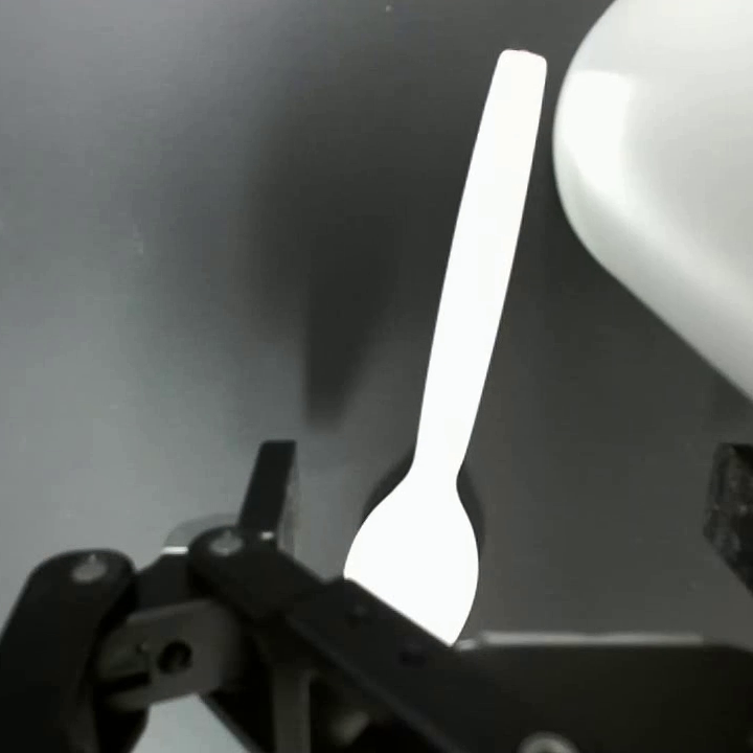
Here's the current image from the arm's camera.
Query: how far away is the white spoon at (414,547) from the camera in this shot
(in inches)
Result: 7 inches
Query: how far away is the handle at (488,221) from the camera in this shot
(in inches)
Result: 6 inches
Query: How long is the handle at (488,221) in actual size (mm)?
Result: 93 millimetres
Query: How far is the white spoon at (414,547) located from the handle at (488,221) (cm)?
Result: 8 centimetres
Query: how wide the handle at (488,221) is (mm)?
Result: 14 millimetres
